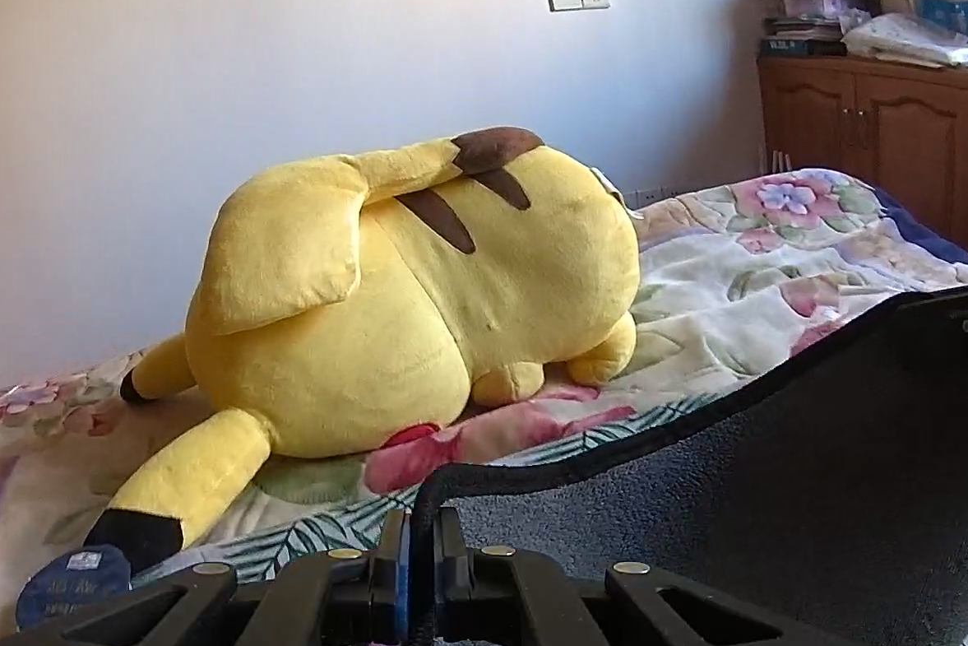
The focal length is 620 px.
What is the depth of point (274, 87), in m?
1.23
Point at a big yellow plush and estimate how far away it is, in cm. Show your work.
Pixel: (372, 292)
Endpoints: (273, 169), (383, 443)
Apparent size = √((383 - 273)² + (443 - 169)²) = 295 px
True size ≈ 21.5 cm
Depth = focal length × true size / apparent size = 620 × 21.5 / 295 = 45.2 cm
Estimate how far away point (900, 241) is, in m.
0.62
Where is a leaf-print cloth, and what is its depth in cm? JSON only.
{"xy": [751, 270], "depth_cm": 62.1}
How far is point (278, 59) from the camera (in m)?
1.21
